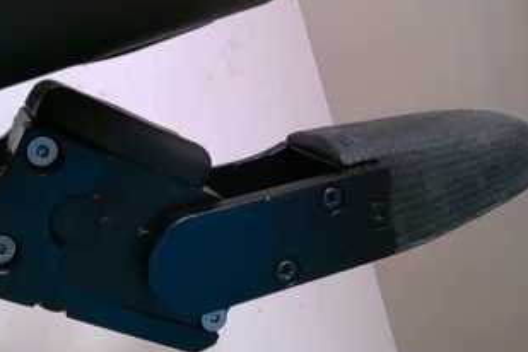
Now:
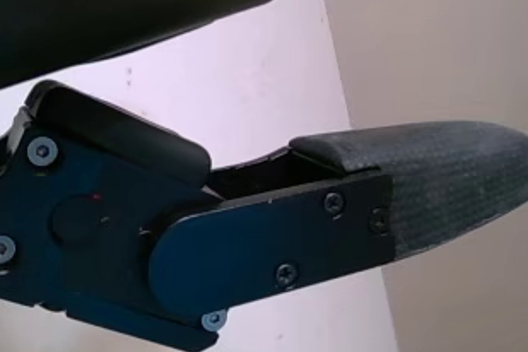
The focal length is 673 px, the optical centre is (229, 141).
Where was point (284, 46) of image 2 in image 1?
[252, 27]
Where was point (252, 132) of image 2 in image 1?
[221, 112]
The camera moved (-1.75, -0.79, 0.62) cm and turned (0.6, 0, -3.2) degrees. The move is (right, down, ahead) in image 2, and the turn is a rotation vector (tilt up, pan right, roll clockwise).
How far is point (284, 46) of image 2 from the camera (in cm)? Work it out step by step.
In image 1: (252, 27)
Lens distortion: small
With the camera's turn undone = (252, 27) rotated by (-0.6, 0, 3.2) degrees = (258, 36)
Disparity in x = 258 - 284 = -26 px
Pixels from centre = 258 - 229 = 29 px
Depth = (focal length * move right - pixels from centre * move ahead) / disparity = (673 * (-1.75) - 29 * 0.62) / (-26) = (-1177.75 - 17.98) / (-26) = -1195.73 / (-26) = 46.0 cm
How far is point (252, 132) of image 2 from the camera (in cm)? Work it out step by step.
In image 1: (221, 112)
Lens distortion: small
With the camera's turn undone = (221, 112) rotated by (-0.6, 0, 3.2) degrees = (222, 119)
Disparity in x = 222 - 252 = -30 px
Pixels from centre = 222 - 229 = -7 px
Depth = (focal length * move right - pixels from centre * move ahead) / disparity = (673 * (-1.75) - (-7) * 0.62) / (-30) = (-1177.75 - (-4.34)) / (-30) = -1173.41 / (-30) = 39.1 cm
